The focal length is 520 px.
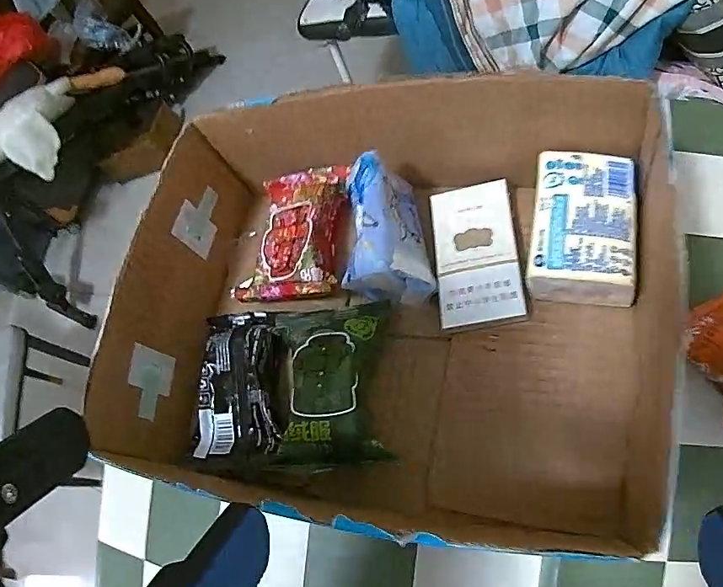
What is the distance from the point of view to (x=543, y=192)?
305 mm

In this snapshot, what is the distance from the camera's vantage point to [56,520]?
1378 millimetres

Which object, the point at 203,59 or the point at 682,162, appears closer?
the point at 682,162

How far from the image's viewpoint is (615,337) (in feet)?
0.974

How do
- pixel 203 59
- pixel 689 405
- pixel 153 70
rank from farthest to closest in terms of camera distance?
1. pixel 203 59
2. pixel 153 70
3. pixel 689 405

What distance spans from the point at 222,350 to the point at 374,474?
0.143 meters

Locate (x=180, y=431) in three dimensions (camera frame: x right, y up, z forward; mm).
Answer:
(-146, -102, 381)

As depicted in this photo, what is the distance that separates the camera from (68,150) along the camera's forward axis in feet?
5.170

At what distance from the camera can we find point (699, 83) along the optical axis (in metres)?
0.748

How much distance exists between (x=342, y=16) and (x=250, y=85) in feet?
2.660

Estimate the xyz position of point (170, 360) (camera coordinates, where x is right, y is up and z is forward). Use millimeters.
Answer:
(-148, -46, 377)

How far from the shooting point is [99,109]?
1.570m

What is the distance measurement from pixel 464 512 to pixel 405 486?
4.1cm

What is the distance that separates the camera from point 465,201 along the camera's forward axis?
0.357m

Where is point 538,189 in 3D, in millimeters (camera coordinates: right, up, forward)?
(109, 68, 310)

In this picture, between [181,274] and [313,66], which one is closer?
[181,274]

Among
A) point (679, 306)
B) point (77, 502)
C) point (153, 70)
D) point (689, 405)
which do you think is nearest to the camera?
point (679, 306)

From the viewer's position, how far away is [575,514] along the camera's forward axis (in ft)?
0.868

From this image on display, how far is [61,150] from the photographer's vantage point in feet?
5.074

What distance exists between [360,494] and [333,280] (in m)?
0.147

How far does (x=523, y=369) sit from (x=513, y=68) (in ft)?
2.453

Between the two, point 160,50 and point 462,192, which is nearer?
point 462,192

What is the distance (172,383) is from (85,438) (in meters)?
0.258
